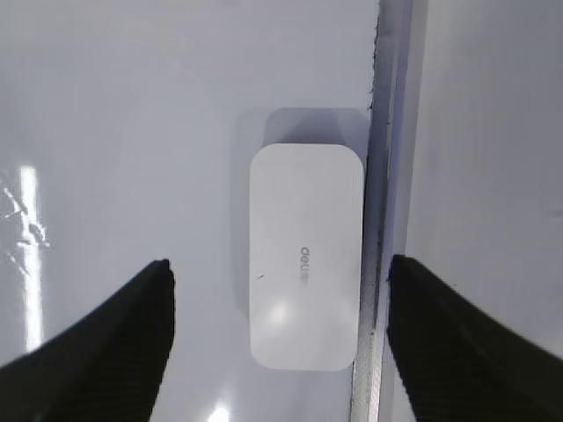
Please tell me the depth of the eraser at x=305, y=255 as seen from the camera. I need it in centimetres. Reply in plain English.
24.6 centimeters from the camera.
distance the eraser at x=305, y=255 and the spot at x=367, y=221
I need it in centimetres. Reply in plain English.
Somewhere around 4.5 centimeters.
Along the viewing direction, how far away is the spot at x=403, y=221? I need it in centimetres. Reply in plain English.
Maybe 26.4 centimeters.
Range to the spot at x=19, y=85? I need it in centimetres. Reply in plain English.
26.3 centimeters from the camera.
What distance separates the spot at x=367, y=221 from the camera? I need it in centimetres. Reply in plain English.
It's about 26.2 centimeters away.
